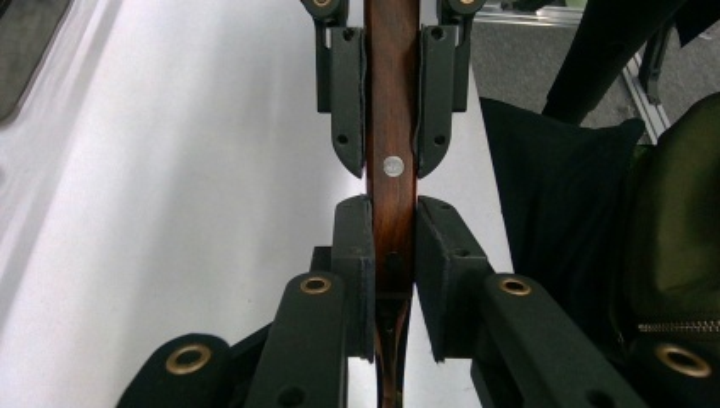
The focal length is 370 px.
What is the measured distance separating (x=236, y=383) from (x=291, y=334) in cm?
1.3

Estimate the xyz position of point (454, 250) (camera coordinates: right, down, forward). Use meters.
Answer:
(0.019, 0.009, 0.074)

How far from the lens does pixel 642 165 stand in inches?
10.86

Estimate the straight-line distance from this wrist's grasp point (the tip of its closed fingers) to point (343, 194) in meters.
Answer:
0.09

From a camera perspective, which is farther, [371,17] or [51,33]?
[51,33]

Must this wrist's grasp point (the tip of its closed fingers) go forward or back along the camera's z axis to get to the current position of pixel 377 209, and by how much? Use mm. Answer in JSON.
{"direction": "back", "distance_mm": 19}

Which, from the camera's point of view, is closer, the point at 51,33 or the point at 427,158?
the point at 427,158

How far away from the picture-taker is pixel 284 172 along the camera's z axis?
0.20 m

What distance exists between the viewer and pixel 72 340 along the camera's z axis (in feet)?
0.53

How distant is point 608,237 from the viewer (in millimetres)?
264

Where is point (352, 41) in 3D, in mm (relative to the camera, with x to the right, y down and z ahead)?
(-2, -38, 85)

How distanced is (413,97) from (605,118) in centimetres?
102.9

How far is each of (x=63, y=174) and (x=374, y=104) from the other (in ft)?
0.62

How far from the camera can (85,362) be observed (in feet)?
0.52

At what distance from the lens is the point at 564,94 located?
1.418 ft

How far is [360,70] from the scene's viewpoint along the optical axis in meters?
0.09

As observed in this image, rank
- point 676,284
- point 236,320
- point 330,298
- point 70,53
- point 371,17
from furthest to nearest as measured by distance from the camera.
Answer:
point 70,53
point 676,284
point 236,320
point 371,17
point 330,298

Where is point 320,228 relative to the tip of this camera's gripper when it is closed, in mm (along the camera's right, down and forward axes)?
(-30, 5, 75)

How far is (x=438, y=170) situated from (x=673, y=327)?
0.496 ft

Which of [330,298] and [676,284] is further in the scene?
[676,284]

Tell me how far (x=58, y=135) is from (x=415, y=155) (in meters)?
0.21

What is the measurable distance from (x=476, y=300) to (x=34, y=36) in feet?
0.92

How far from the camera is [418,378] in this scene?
0.536 feet

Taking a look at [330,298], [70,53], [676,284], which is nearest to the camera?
[330,298]

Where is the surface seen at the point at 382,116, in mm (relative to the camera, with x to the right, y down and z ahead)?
(6, -22, 91)

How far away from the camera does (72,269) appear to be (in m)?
0.17

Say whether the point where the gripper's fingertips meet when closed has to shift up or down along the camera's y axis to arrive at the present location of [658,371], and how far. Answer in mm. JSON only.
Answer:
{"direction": "down", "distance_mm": 16}
